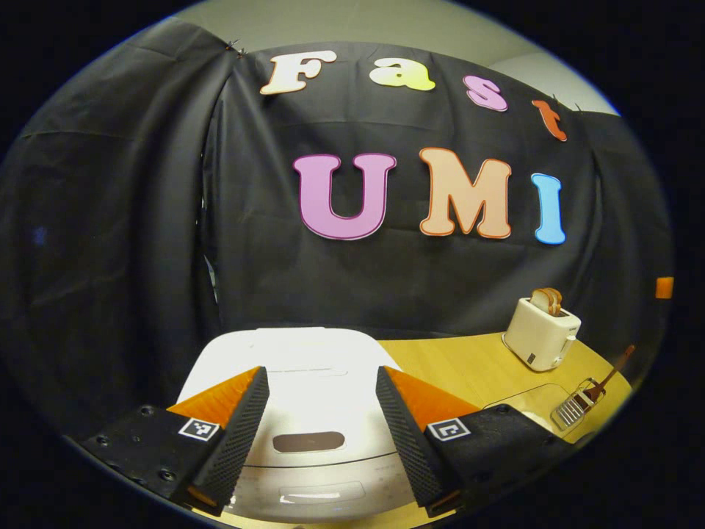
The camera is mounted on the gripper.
the spot at pixel <457, 265> depth estimate = 0.66 m
the spot at pixel <145, 153> depth value = 0.35 m
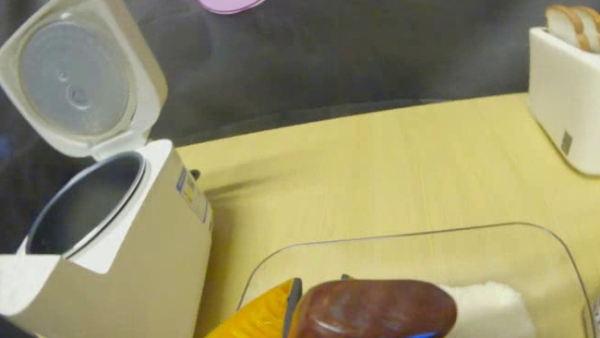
the spot at pixel <253, 283> depth estimate = 0.31 m
the spot at pixel <184, 68> depth value = 0.72 m
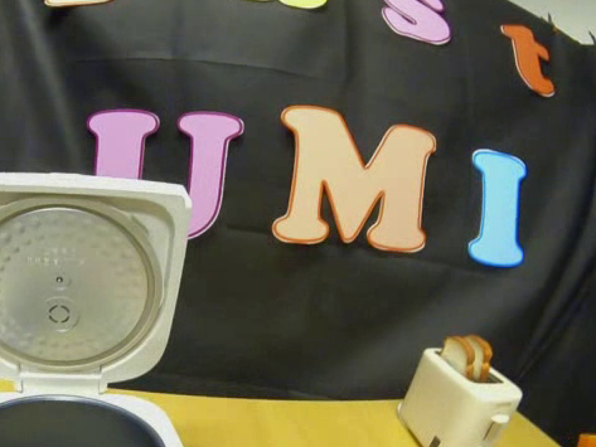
the spot at pixel <131, 49> depth estimate = 0.69 m
the spot at pixel <34, 246> depth value = 0.29 m
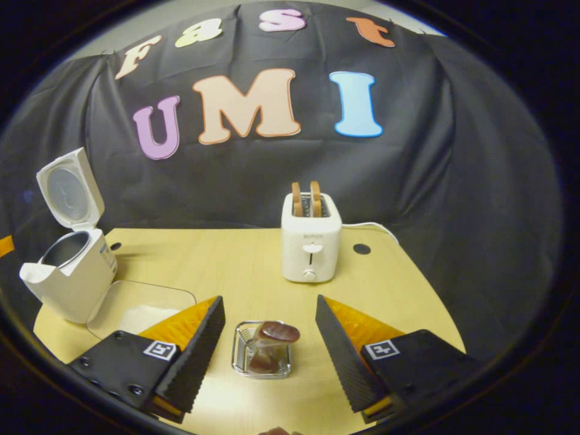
the spot at pixel <342, 214> depth estimate = 0.69 m
the spot at pixel <379, 243> depth value = 0.60 m
